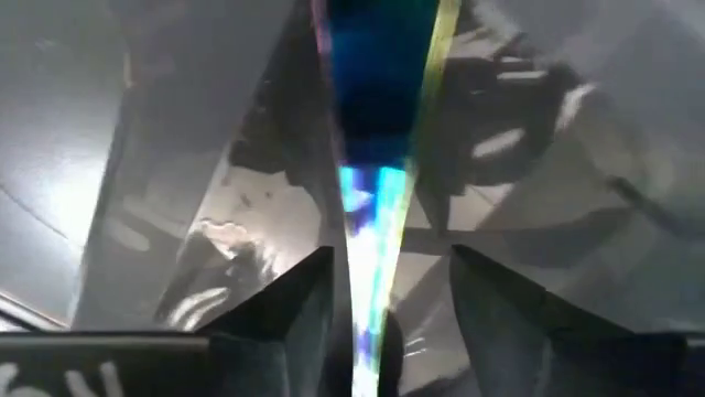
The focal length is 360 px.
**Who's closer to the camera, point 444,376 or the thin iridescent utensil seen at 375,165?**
thin iridescent utensil seen at 375,165

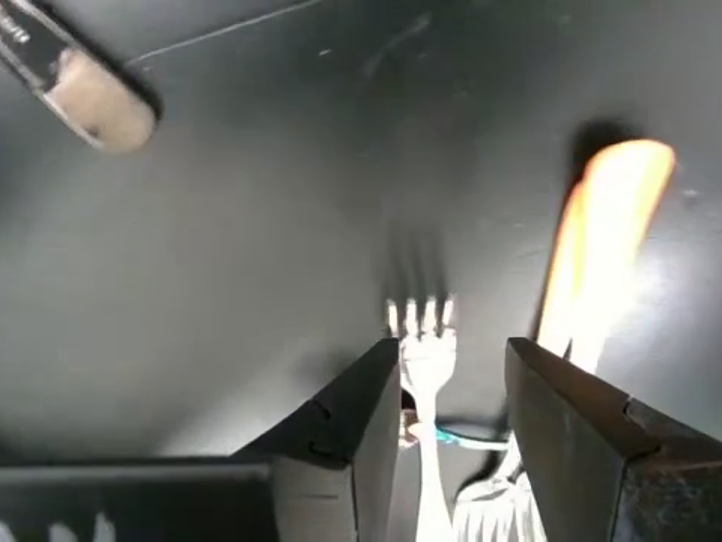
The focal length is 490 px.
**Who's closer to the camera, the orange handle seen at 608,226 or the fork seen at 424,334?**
orange handle

